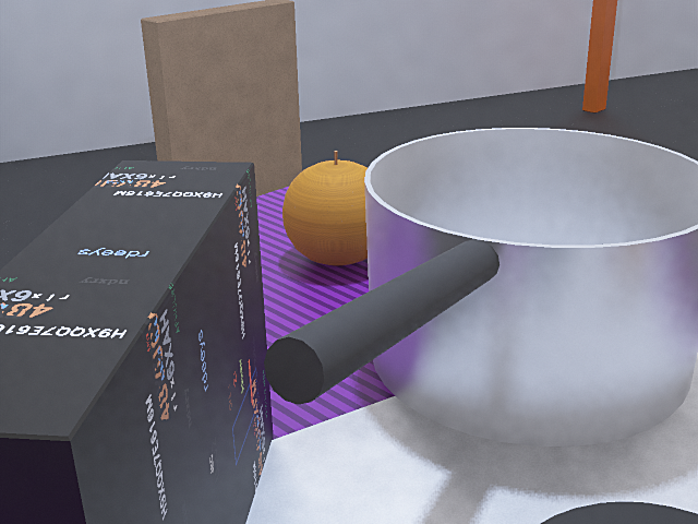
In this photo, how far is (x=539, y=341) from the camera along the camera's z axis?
1.363ft

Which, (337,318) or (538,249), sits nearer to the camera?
(337,318)

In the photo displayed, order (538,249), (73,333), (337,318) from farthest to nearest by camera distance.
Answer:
(538,249) → (337,318) → (73,333)

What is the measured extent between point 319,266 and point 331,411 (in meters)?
0.192

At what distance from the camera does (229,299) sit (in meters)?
0.353

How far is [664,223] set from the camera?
1.747 ft

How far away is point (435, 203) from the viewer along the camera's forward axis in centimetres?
57.6

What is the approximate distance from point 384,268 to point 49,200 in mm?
2551

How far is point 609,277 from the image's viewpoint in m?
0.400

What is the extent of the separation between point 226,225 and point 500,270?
13.8 cm

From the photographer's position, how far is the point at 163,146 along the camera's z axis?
2.463m

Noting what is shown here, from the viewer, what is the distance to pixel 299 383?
0.263m

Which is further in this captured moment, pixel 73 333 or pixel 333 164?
pixel 333 164

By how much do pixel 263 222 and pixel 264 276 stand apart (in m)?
0.110

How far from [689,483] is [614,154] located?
22.5cm

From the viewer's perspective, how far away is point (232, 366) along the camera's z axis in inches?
14.24

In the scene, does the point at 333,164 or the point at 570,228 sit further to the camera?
the point at 333,164

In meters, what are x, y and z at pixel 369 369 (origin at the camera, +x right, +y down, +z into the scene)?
(0.012, 0.066, 0.519)

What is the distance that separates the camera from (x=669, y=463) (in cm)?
42.9

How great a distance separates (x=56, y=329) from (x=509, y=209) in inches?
15.71

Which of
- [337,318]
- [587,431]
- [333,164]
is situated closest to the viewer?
[337,318]

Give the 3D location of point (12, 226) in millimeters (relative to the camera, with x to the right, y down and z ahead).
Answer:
(-1030, -109, 2593)

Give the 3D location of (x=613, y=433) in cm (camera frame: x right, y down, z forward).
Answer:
(13.9, 9.0, 44.4)
